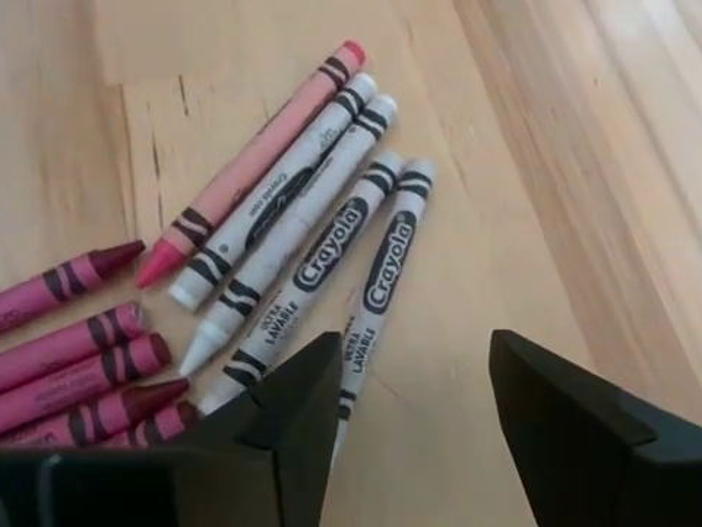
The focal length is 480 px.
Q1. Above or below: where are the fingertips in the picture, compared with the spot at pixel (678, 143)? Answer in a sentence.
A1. In the picture, the fingertips are below the spot at pixel (678, 143).

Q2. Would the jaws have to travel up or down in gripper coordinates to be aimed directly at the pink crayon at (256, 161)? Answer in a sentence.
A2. For pointing at the pink crayon at (256, 161), the required vertical shift in the end effector's frame is up.

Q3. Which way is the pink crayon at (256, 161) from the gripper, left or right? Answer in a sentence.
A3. Aligning the TCP with the pink crayon at (256, 161) requires a shift to the left.

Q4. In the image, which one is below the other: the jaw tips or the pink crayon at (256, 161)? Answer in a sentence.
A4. In the image, the jaw tips are below the pink crayon at (256, 161).

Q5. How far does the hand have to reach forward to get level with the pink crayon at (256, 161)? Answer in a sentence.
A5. In the gripper's forward direction, the gap from the tips to the pink crayon at (256, 161) measures 3.5 centimeters.

